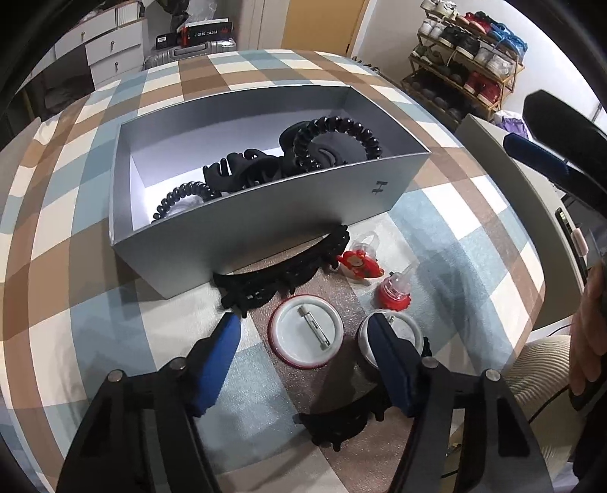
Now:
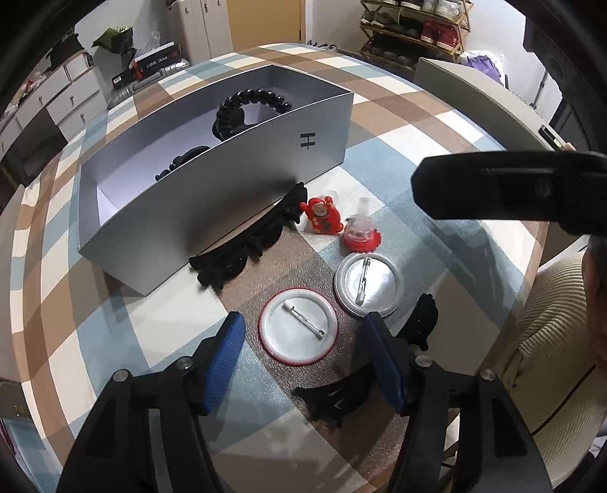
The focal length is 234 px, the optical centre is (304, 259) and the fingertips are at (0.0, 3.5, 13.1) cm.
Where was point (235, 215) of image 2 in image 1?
[271, 241]
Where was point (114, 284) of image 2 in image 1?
[128, 274]
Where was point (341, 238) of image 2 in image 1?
[376, 291]
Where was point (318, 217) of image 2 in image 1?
[355, 266]
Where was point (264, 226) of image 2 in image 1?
[303, 265]
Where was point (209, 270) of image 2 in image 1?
[235, 295]
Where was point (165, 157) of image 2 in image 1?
[216, 149]
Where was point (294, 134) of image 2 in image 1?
[373, 180]
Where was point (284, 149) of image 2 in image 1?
[355, 192]
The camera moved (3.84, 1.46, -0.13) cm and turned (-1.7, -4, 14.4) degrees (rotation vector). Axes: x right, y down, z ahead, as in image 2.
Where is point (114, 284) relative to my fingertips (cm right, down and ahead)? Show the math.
Same point in image 1: (128, 274)
Lens distortion: too large to triangulate
Estimated depth ≈ 13.0 cm
Right of the camera ≈ -14.1 cm
Down from the camera ≈ 1.9 cm
Offset = (right, down, depth) - fingertips = (-14.1, 1.9, 13.0) - (0.0, 3.5, 13.1) = (-14.1, -1.6, -0.1) cm
Would the fingertips close on that exact spot? no
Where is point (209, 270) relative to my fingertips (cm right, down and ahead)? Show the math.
Same point in image 1: (235, 295)
Lens distortion: too large to triangulate
Estimated depth ≈ 12.6 cm
Right of the camera ≈ -5.4 cm
Down from the camera ≈ 0.6 cm
Offset = (right, down, depth) - fingertips = (-5.4, 0.6, 12.6) - (0.0, 3.5, 13.1) = (-5.4, -2.9, -0.5) cm
Would the fingertips close on that exact spot? no
